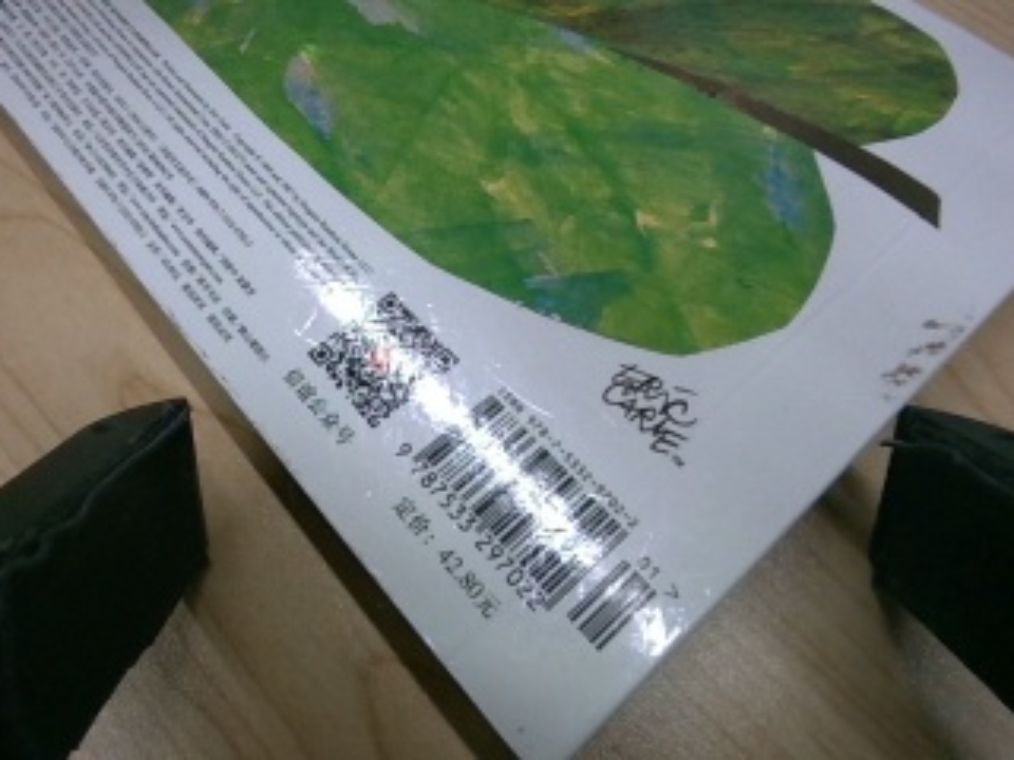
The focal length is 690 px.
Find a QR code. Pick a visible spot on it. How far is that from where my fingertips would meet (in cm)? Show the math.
Where the fingertips would meet: pixel (527, 419), depth ≈ 11.2 cm
QR code: pixel (385, 353), depth ≈ 8.7 cm
Forward = object depth - fingertip depth = 8.7 - 11.2 = -2.5 cm
Right of the fingertips ≈ -2.0 cm
Down from the fingertips ≈ -1.0 cm
Total distance = √(forward² + right² + down²) = √((-2.5)² + (-2.0)² + (-1.0)²) = 3.4 cm
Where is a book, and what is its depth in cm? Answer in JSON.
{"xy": [565, 251], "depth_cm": 9.1}
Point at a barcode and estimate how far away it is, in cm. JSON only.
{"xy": [616, 596], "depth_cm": 7.3}
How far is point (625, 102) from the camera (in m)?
0.11
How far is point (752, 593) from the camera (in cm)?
9.4
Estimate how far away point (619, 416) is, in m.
0.08
